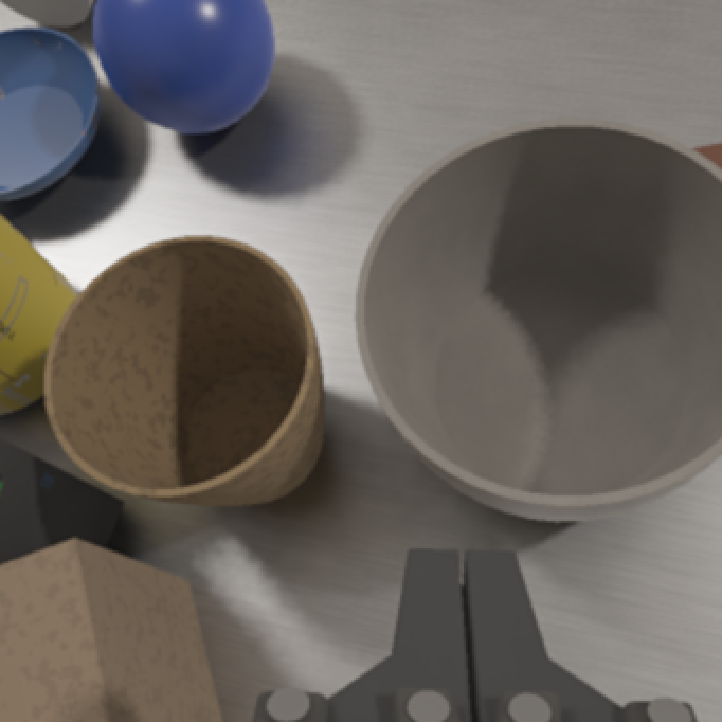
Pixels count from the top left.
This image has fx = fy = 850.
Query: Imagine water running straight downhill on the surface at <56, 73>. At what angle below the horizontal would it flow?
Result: 36°.
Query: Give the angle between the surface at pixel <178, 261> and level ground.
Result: 83°.
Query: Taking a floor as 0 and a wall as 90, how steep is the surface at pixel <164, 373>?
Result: 77°.
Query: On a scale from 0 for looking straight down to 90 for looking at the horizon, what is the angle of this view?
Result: 25°.
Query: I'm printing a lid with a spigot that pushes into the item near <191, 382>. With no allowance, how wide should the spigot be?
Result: 7.4 cm.
